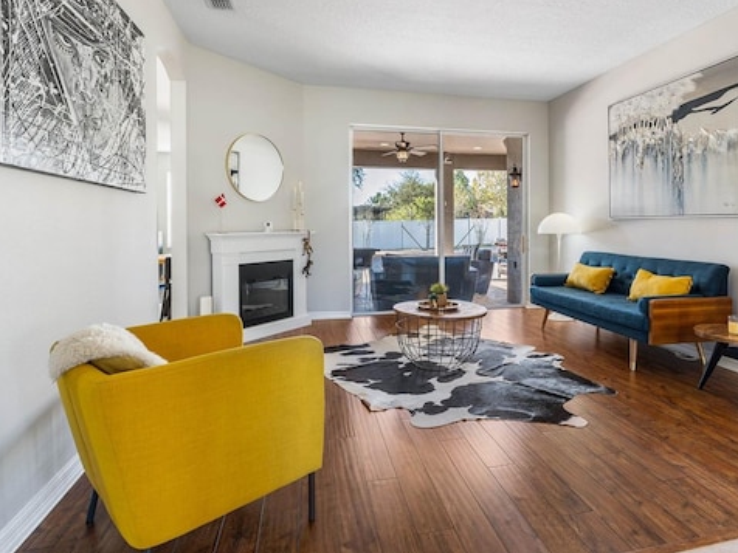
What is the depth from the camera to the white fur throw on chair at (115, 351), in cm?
148.4
